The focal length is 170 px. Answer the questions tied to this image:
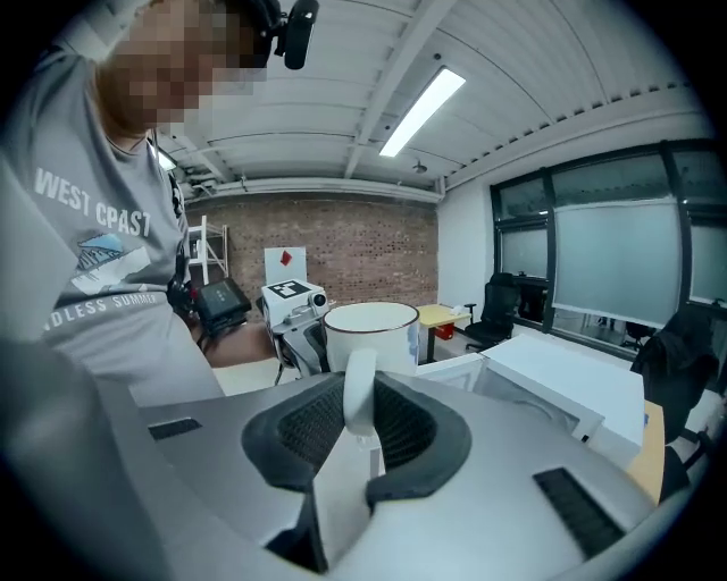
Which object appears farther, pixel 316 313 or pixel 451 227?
pixel 451 227

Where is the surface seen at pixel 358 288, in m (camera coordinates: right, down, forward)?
(-0.063, 0.036, 3.112)

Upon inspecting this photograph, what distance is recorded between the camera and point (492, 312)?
2098 millimetres

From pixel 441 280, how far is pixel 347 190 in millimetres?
2584

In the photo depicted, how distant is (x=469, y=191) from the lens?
2506mm

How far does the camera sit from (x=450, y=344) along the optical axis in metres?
2.58

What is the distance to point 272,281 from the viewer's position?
2.12 meters

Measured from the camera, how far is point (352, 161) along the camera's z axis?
211.8cm

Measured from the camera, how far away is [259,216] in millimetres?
2522

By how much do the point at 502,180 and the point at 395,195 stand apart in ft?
6.09

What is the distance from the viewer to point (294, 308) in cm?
20.9

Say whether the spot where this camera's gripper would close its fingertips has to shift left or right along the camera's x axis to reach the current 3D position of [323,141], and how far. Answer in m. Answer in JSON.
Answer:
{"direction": "left", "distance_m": 0.501}

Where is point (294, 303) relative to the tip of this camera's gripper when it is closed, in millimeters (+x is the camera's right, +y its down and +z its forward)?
(-78, -32, 103)

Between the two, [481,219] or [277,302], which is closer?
[277,302]

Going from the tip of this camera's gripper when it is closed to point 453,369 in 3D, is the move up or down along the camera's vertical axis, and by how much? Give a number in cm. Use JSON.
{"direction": "down", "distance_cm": 16.4}

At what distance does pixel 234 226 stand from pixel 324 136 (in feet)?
6.55

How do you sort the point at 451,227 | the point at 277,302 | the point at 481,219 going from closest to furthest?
the point at 277,302, the point at 481,219, the point at 451,227

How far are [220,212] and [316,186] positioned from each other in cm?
171.2

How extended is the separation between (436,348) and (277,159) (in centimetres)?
385.3

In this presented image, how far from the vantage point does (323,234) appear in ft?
9.34

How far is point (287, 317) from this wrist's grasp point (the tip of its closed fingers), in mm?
127

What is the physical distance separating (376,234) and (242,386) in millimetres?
3068

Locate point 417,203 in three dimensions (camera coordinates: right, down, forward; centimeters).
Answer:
(113.7, -170.4, 323.4)

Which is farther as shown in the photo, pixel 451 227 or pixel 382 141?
pixel 451 227

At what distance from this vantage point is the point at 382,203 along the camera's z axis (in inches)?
119.96

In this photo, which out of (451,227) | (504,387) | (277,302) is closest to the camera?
(277,302)

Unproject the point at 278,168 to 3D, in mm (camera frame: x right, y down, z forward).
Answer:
(-1400, -2002, 2406)
